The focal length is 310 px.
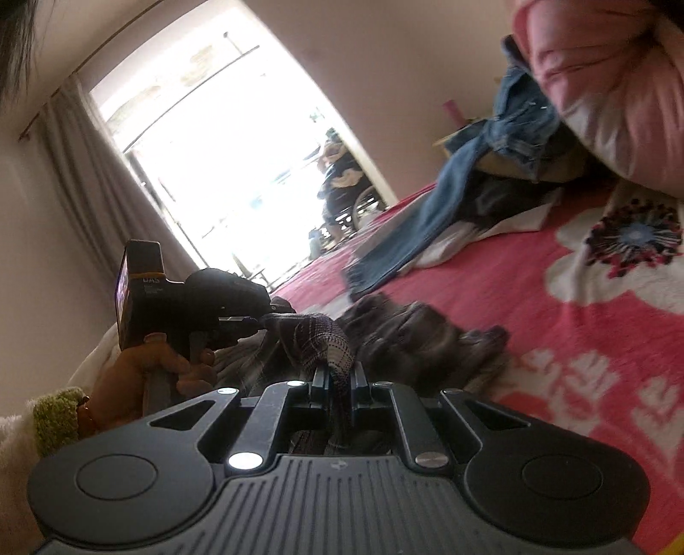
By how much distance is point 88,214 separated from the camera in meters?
1.375

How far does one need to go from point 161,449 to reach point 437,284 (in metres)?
0.324

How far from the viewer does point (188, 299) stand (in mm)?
237

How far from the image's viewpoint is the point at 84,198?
4.414 feet

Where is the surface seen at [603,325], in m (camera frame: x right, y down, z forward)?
(0.166, 0.021, 0.149)

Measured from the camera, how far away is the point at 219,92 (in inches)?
92.52

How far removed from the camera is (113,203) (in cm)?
140.0

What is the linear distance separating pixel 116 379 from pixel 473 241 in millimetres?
408

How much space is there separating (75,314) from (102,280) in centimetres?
28.4

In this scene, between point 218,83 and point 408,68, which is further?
point 218,83

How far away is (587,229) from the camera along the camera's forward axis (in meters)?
0.238

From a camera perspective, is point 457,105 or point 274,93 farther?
point 274,93

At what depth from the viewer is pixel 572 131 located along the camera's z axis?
9.66 inches

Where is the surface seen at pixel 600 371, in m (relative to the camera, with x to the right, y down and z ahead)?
(0.141, 0.043, 0.126)

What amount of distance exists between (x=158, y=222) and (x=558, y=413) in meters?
1.844

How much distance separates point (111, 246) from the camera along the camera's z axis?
1432mm

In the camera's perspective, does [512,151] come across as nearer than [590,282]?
No

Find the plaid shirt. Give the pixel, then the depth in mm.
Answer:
(410, 337), 224 mm
